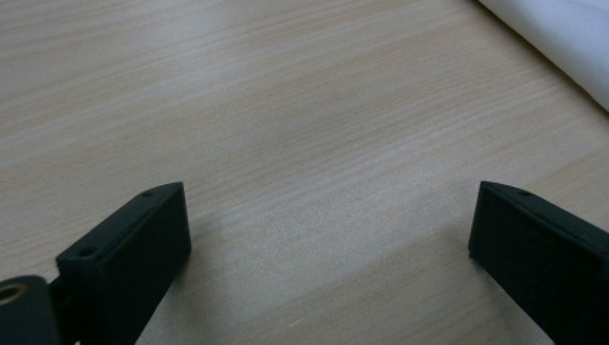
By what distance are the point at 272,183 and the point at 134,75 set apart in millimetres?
80

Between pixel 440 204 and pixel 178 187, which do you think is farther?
pixel 440 204

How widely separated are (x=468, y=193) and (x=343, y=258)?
1.99 inches

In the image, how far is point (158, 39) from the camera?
14.4cm

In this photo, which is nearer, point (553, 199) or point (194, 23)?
point (553, 199)

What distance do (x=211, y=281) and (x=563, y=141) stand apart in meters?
0.14

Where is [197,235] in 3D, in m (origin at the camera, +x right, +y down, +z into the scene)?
(-0.035, 0.021, 0.102)

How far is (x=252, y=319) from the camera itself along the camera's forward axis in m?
0.09

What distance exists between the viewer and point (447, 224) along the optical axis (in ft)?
0.34

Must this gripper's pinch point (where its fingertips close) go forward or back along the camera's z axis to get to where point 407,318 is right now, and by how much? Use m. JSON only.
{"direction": "back", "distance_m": 0.022}

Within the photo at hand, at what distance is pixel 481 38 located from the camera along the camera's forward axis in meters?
0.15

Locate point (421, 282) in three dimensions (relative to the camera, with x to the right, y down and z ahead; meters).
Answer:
(0.036, 0.034, 0.095)

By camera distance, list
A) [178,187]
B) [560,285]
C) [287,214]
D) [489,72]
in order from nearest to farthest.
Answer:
[560,285] < [178,187] < [287,214] < [489,72]

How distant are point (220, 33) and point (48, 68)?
0.249ft

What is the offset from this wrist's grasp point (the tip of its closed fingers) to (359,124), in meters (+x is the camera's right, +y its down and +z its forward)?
(0.012, -0.025, 0.010)

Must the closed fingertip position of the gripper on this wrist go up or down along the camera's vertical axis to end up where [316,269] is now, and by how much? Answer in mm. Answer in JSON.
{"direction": "down", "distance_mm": 24}

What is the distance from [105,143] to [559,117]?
0.18 m

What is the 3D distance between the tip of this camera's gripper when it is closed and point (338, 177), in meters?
0.005

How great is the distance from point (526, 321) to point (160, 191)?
0.11 meters

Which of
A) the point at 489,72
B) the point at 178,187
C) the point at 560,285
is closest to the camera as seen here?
the point at 560,285

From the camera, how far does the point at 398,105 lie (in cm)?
12.6

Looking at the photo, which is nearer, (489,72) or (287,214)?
(287,214)

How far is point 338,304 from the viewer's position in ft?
0.30

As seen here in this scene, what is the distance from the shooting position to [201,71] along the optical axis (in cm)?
13.5

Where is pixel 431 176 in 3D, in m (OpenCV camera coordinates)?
(0.046, 0.002, 0.112)

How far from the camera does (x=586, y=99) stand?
13.0cm

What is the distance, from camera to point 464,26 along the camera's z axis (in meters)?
0.15
